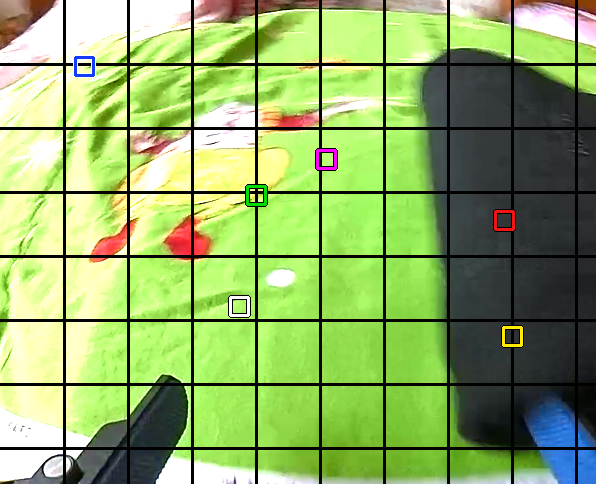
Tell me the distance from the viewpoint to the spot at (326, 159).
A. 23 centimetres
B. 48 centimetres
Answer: A.
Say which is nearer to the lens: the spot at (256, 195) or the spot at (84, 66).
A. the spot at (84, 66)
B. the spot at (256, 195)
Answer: B.
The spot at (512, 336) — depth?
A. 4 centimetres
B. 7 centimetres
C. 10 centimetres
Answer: C.
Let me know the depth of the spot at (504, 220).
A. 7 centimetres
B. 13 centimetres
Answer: B.
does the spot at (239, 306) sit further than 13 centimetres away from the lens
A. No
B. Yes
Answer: B.
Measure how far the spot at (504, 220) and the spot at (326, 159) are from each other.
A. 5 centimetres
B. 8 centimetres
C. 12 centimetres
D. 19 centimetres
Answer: C.
